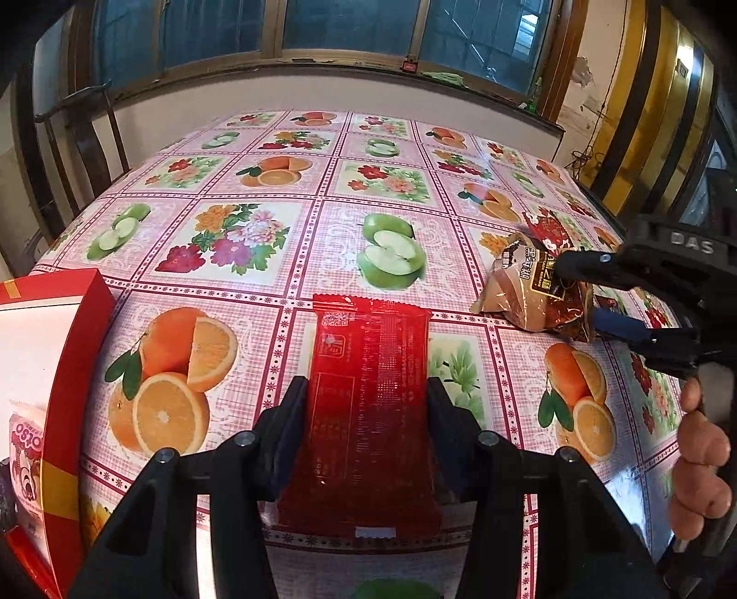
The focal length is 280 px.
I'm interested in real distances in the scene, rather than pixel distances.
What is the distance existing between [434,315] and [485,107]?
125.0 centimetres

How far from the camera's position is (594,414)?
132mm

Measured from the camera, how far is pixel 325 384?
0.115m

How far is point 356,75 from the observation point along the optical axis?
0.857 metres

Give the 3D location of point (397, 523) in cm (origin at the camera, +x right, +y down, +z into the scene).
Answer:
(1.1, 8.0, 8.3)

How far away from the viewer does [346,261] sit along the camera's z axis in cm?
18.8

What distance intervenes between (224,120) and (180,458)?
57.7cm

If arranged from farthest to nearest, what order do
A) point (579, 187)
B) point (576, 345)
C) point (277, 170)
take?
point (579, 187)
point (277, 170)
point (576, 345)

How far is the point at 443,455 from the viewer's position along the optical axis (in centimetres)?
8.1

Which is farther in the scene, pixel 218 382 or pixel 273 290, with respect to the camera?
pixel 273 290

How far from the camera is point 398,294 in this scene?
0.173 meters

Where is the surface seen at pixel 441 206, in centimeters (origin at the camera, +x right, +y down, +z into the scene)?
(7.3, -10.2, 26.0)

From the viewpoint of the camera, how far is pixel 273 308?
0.505ft

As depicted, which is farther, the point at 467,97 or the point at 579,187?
the point at 467,97

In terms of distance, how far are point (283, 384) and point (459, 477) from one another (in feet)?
0.293

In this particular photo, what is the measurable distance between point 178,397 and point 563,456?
158 millimetres

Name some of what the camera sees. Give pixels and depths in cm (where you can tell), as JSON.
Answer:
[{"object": "long red snack packet", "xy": [368, 406], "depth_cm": 11.1}, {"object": "fruit-print tablecloth", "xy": [258, 184], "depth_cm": 24.7}, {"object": "red box", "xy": [60, 392]}, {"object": "pink snack packet", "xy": [27, 455]}, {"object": "dark chair", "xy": [87, 138]}]

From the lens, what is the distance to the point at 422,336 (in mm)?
133
